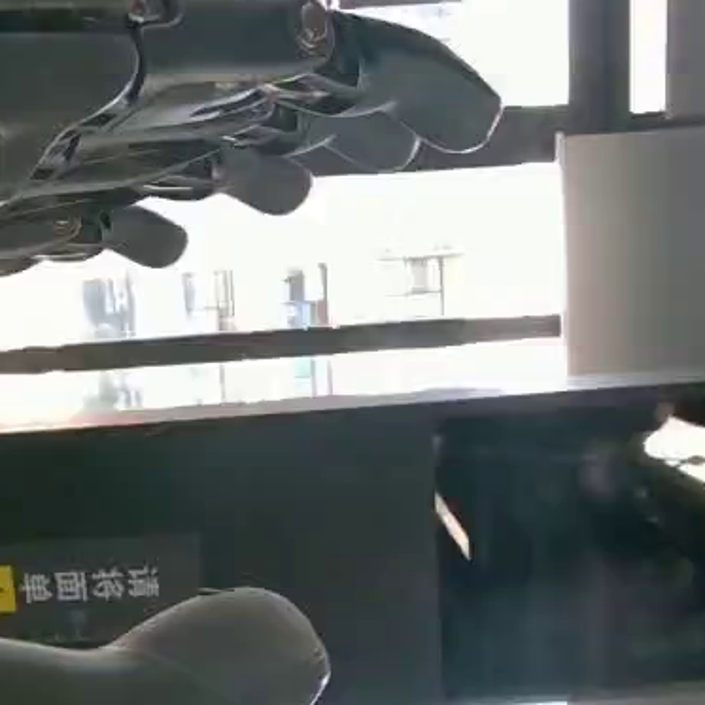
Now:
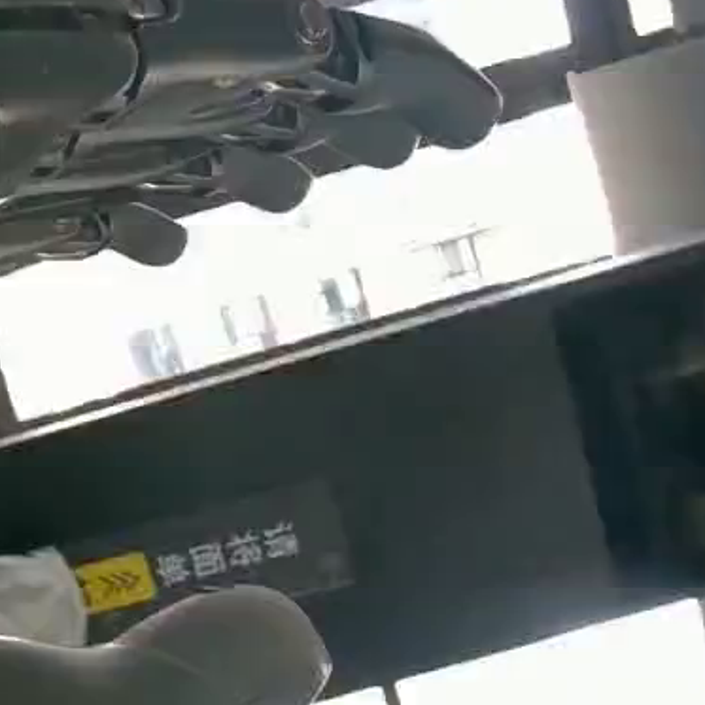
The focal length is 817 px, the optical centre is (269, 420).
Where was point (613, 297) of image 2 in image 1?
[498, 424]
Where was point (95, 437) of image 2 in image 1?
[6, 452]
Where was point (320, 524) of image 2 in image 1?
[182, 573]
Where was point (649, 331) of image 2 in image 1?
[523, 461]
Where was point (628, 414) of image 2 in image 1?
[488, 532]
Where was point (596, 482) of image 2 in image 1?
[446, 586]
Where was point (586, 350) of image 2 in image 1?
[464, 467]
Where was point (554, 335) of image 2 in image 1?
[435, 444]
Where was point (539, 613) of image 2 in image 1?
[370, 692]
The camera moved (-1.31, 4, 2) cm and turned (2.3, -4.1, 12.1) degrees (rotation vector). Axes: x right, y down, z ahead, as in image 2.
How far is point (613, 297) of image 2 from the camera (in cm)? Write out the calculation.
Match in image 1: (498, 424)
Lens distortion: small
Without the rotation = (498, 424) rotated by (-2.3, 4.1, -12.1) degrees = (561, 402)
Shift in y = 402 - 297 = 105 px
Pixels from centre = 402 - 420 = -18 px
Depth = (focal length * move down - pixels from centre * move ahead) / shift = (817 * 4 - (-18) * 2) / 105 = (3268 - (-36)) / 105 = 3304 / 105 = 31.5 cm
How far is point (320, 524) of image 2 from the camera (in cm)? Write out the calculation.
Match in image 1: (182, 573)
Lens distortion: small
Without the rotation = (182, 573) rotated by (-2.3, 4.1, -12.1) degrees = (277, 615)
Shift in y = 615 - 524 = 91 px
Pixels from centre = 615 - 420 = 195 px
Depth = (focal length * move down - pixels from centre * move ahead) / shift = (817 * 4 - 195 * 2) / 91 = (3268 - 390) / 91 = 2878 / 91 = 31.6 cm
